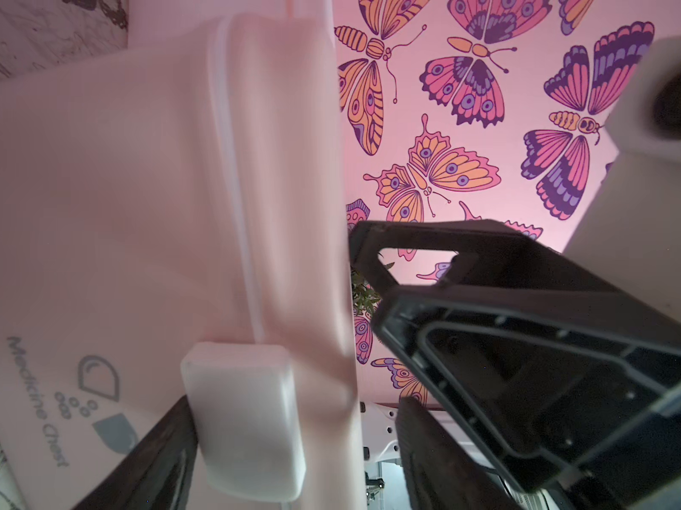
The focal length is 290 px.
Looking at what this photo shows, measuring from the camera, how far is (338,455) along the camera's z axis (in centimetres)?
9.9

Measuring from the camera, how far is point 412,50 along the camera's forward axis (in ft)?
1.78

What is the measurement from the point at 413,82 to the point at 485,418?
23.03 inches

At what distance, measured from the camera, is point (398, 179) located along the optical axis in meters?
0.60

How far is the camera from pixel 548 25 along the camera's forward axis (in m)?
0.54

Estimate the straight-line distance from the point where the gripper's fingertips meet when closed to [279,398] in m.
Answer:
0.02

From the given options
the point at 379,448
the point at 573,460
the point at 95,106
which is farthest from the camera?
the point at 379,448

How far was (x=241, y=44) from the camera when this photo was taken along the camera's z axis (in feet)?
0.21

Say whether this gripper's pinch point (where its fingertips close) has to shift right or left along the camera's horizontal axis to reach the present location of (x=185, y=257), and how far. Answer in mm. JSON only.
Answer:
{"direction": "left", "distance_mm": 32}

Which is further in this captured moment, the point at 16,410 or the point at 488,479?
the point at 16,410

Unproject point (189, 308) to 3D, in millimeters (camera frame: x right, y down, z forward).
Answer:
(-46, 15, 82)

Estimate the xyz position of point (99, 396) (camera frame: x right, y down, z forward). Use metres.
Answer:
(-0.089, 0.049, 0.095)

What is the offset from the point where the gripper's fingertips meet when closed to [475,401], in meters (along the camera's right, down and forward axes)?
(0.057, -0.004, 0.006)

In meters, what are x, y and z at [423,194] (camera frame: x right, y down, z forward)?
(0.165, -0.116, 0.613)

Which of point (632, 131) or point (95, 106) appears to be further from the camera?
point (632, 131)

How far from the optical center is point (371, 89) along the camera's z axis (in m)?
0.56

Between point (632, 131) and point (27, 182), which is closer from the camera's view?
point (27, 182)

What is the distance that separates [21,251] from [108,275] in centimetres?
3.3

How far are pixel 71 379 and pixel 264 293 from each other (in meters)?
0.09

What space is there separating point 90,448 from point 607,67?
807 millimetres

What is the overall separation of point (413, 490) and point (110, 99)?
136mm

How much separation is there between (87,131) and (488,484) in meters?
0.13

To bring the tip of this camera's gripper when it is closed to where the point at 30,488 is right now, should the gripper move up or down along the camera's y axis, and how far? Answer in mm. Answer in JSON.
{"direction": "down", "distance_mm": 50}

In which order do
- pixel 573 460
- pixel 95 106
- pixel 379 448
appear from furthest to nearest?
pixel 379 448 > pixel 573 460 > pixel 95 106

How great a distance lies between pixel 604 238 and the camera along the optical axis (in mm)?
127

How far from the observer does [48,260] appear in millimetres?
81

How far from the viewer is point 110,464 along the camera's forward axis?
105 millimetres
